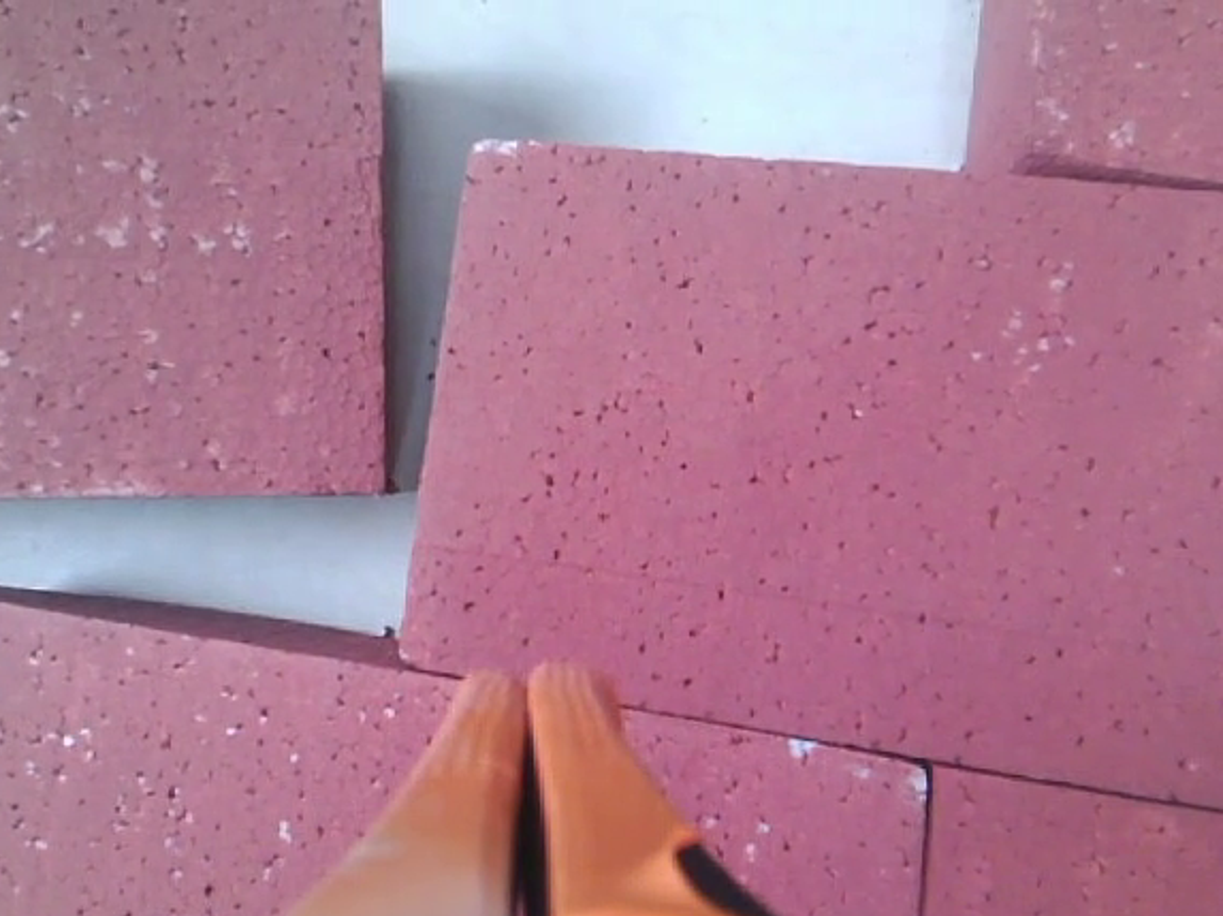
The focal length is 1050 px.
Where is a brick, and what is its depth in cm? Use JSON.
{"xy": [831, 453], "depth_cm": 21.6}
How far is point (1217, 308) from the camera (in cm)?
20.8
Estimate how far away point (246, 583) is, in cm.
28.9
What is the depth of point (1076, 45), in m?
0.22
